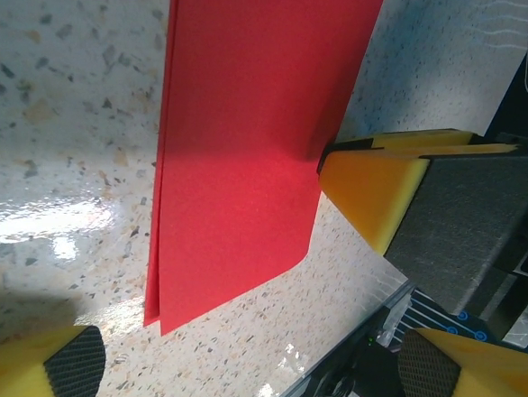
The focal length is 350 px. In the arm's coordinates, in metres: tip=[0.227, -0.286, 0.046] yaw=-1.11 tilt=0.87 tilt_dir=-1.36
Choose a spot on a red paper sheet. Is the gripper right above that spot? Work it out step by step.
Red paper sheet: at (262, 70)
Where the gripper would land: (164, 276)
Gap right in the picture: about 0.046 m
Gap up in the picture: about 0.054 m
Picture right, in the arm's axes = (cos(yaw), sin(yaw)) = (cos(-1.11), sin(-1.11)) = (0.445, -0.896)
Picture up, in the arm's axes = (-sin(yaw), cos(yaw)) = (0.896, 0.445)
Move = gap right * picture right + gap up * picture up = 0.046 * (0.445, -0.896) + 0.054 * (0.896, 0.445) = (0.069, -0.017) m
Target = tip + move = (0.227, -0.286) + (0.069, -0.017) = (0.296, -0.303) m
Distance to move = sqrt(0.069^2 + (-0.017)^2) = 0.071 m
Lined up (within 0.02 m)? 0.071 >= 0.02, so no
